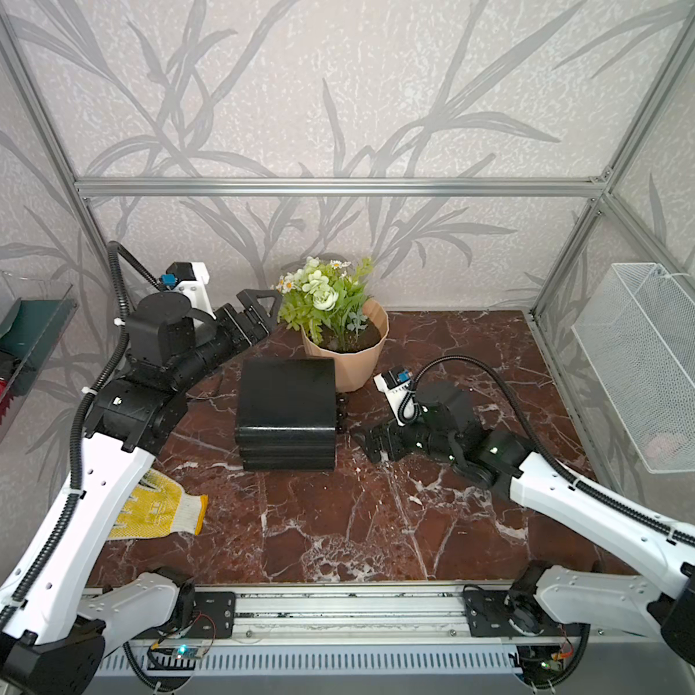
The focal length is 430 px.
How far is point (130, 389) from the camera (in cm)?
46.6
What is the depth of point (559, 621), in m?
0.617
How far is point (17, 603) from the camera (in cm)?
36.8
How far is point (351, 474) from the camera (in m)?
0.923
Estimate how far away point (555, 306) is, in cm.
120.5
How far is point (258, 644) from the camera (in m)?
0.726
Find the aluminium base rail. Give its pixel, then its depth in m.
(259, 639), 0.730 m
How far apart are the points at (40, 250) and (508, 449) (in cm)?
94.0
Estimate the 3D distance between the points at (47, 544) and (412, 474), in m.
0.708
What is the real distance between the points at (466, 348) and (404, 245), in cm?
32.3
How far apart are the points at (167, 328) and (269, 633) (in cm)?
59.5
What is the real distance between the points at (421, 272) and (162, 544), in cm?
90.5
